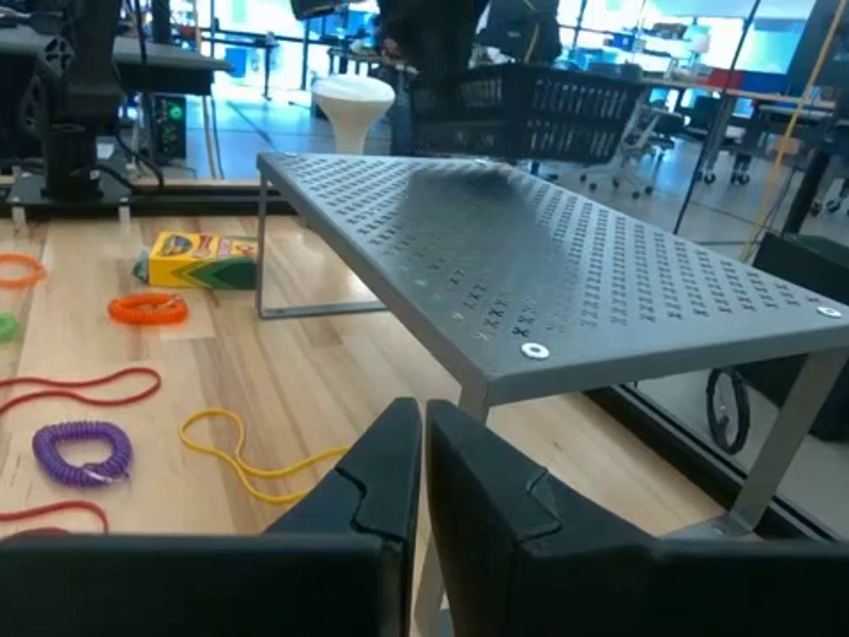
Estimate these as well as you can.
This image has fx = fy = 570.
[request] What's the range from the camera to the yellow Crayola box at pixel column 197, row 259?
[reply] The depth of the yellow Crayola box at pixel column 197, row 259 is 51.7 cm.
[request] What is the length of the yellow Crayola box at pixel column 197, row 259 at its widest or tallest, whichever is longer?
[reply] The physical length of the yellow Crayola box at pixel column 197, row 259 comes to roughly 9.3 cm.
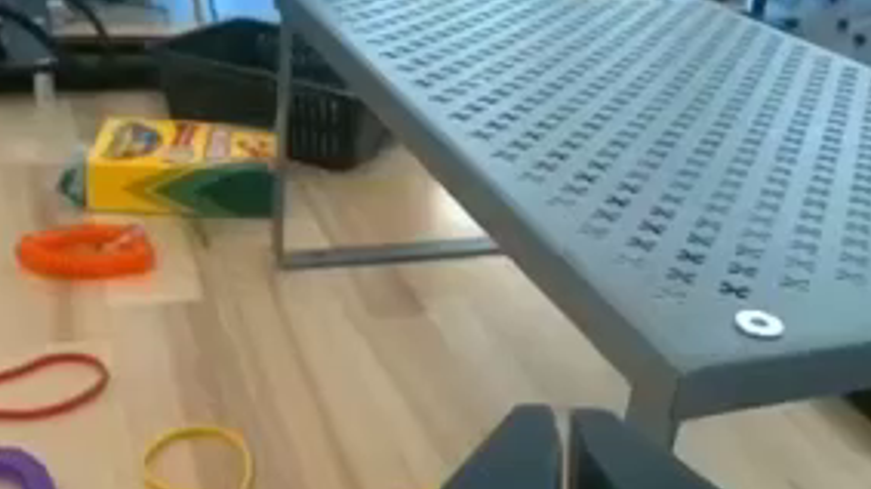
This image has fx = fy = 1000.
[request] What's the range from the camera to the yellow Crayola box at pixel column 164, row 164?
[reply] The depth of the yellow Crayola box at pixel column 164, row 164 is 51.7 cm.
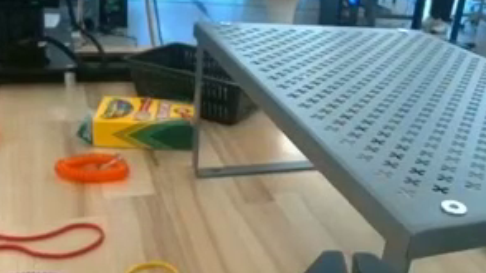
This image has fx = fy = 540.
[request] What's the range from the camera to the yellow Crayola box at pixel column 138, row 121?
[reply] The depth of the yellow Crayola box at pixel column 138, row 121 is 51.7 cm.
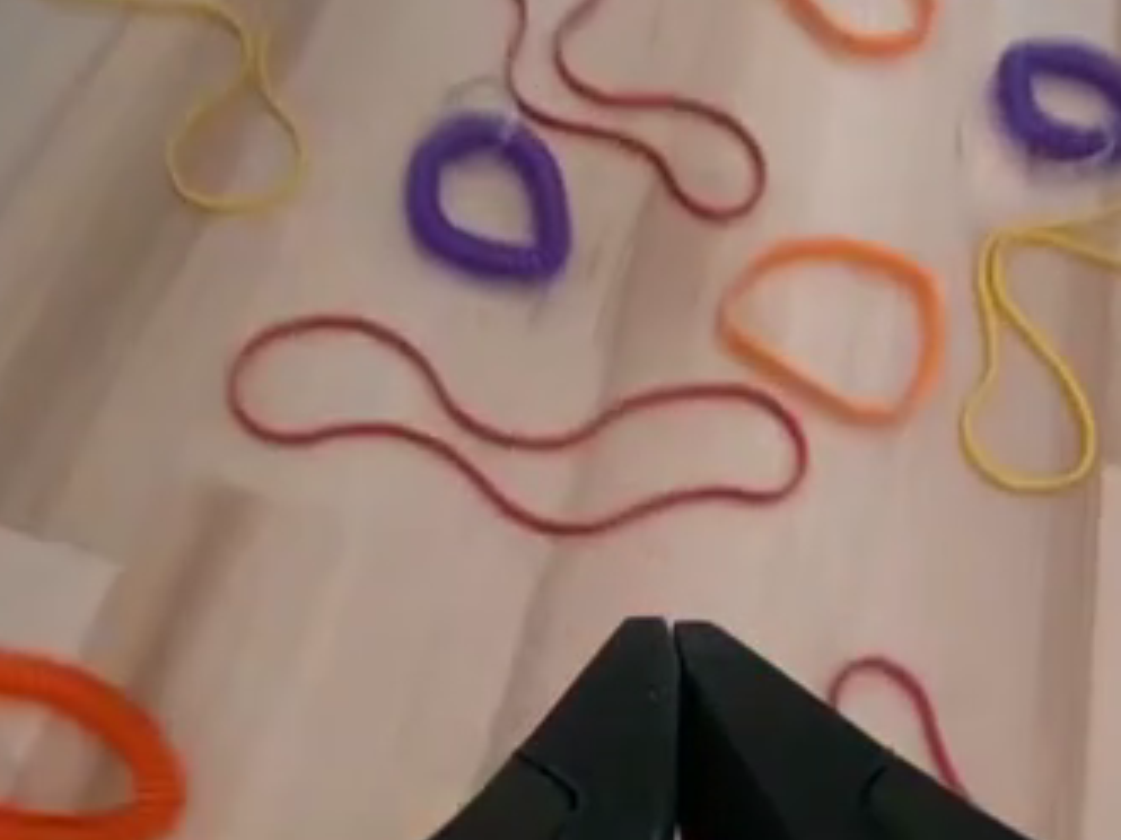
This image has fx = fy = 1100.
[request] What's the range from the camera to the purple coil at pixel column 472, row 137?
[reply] The depth of the purple coil at pixel column 472, row 137 is 31.0 cm.
